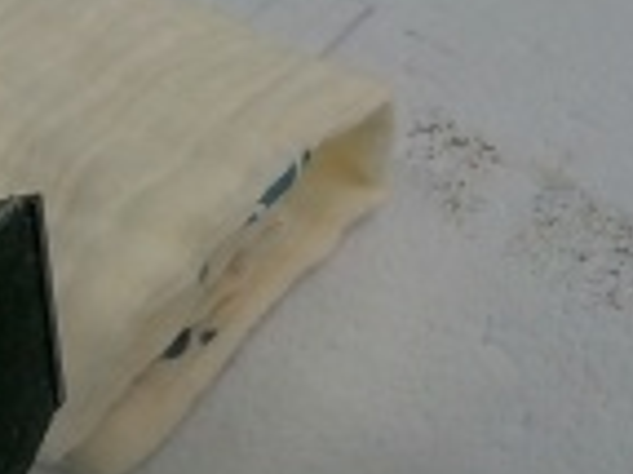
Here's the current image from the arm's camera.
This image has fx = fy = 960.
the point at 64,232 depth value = 0.133 m
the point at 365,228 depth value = 0.170 m
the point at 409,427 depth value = 0.146 m
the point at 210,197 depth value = 0.142 m
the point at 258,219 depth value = 0.148 m
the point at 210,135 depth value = 0.149 m
